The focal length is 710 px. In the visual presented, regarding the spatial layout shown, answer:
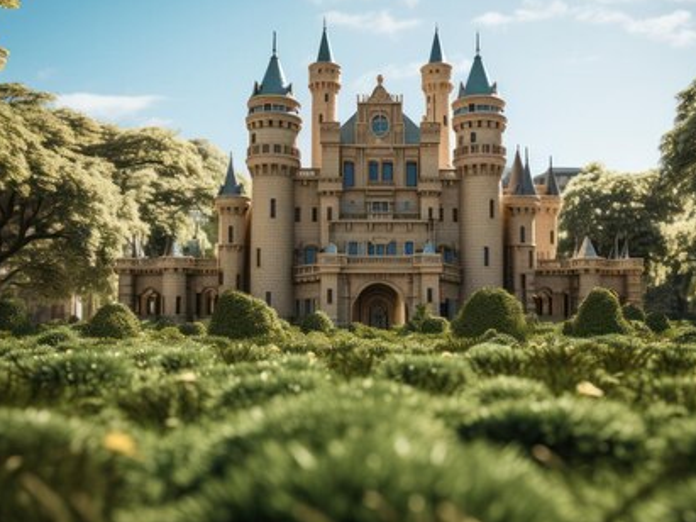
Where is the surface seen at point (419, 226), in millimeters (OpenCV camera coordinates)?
(4854, -2361, 48479)

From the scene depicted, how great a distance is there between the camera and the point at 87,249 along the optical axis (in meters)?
40.0

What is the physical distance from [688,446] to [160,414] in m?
4.17

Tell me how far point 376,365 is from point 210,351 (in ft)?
9.61

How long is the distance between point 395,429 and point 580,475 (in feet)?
4.53

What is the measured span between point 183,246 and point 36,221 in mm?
17722

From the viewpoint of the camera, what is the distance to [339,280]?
45305 mm

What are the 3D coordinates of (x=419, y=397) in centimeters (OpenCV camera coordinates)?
(55, 105, 548)

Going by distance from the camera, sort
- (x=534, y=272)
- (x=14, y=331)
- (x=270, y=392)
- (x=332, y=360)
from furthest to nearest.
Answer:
(x=534, y=272) > (x=14, y=331) > (x=332, y=360) > (x=270, y=392)

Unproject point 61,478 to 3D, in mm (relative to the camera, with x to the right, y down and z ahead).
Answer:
(-1450, 1105, 3686)

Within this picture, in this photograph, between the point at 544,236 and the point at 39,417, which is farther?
the point at 544,236

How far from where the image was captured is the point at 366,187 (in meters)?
50.1

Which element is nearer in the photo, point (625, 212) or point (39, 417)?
point (39, 417)

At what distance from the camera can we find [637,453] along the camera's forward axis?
4582 mm

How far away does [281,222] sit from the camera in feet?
160

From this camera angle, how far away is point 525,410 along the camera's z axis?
5.00 metres

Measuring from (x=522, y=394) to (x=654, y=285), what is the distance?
57522 mm

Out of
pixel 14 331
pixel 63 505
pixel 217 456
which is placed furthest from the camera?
pixel 14 331

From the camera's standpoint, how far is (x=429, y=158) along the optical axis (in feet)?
163

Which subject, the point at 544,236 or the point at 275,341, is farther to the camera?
the point at 544,236

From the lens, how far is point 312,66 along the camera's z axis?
183 ft

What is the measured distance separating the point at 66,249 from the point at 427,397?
3880cm

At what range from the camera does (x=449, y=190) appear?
50.3 metres
